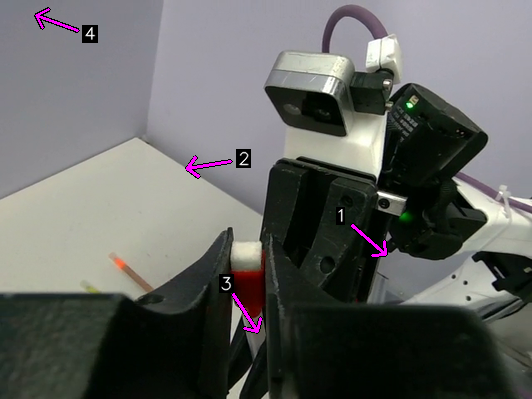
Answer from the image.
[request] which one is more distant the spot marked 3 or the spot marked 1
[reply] The more distant is the spot marked 1.
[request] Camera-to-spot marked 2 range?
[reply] Close to 0.964 meters.
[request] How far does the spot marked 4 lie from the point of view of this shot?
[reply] 0.525 meters, roughly.
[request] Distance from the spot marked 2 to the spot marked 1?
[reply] 0.601 meters
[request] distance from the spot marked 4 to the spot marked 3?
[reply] That's roughly 0.640 meters.
